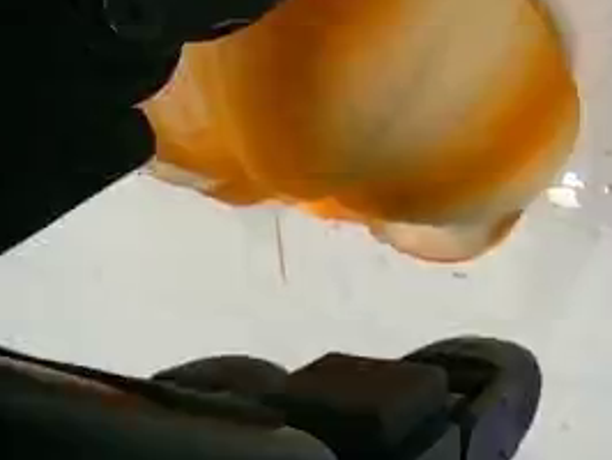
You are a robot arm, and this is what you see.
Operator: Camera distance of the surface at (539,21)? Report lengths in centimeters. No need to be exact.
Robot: 18 cm.
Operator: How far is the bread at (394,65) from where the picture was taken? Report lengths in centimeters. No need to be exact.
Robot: 17 cm.
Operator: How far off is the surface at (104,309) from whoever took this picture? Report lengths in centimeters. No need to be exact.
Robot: 34 cm.
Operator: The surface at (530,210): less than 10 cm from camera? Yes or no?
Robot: No.
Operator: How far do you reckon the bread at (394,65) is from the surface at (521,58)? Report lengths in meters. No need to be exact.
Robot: 0.03 m.
